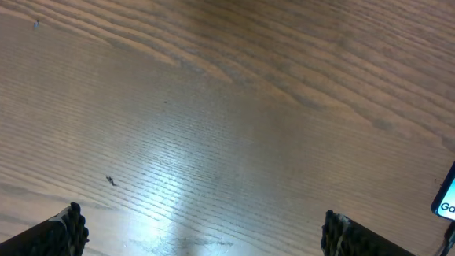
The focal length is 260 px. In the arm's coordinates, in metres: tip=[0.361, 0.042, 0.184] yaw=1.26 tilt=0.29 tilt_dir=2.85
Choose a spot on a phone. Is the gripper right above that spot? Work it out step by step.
Phone: pixel (443, 204)
Where the gripper would land: (205, 139)
Error right in the image: about 0.273 m
Error up in the image: about -0.070 m
Image right, in the arm's axes = (cos(yaw), sin(yaw)) = (cos(1.26), sin(1.26)) = (0.306, 0.952)
Image up, in the arm's axes = (-sin(yaw), cos(yaw)) = (-0.952, 0.306)
Move = error right * image right + error up * image up = 0.273 * (0.306, 0.952) + (-0.070) * (-0.952, 0.306) = (0.150, 0.238) m
New position = tip + move = (0.361, 0.042) + (0.150, 0.238) = (0.511, 0.280) m
Length of the move = sqrt(0.150^2 + 0.238^2) = 0.281 m
Lined up (within 0.02 m)? 0.281 >= 0.02, so no
